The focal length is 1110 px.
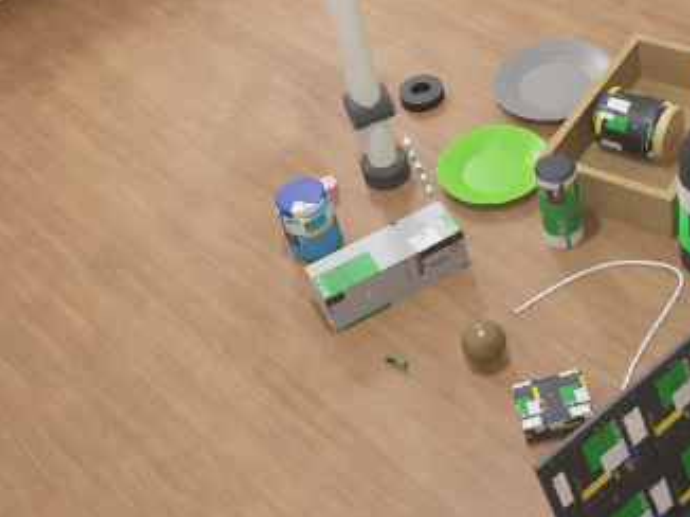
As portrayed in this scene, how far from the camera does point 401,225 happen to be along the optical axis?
1465mm

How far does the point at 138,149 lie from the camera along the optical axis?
1808 mm

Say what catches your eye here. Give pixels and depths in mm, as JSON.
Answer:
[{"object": "plate", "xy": [549, 77], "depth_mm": 1702}, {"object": "jar", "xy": [307, 219], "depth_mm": 1490}]

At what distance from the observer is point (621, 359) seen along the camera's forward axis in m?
1.329

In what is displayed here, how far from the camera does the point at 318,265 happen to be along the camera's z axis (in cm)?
145.1

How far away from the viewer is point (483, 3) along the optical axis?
1.877 metres

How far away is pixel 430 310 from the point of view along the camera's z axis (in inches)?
57.11

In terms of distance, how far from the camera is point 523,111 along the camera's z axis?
164.6 cm
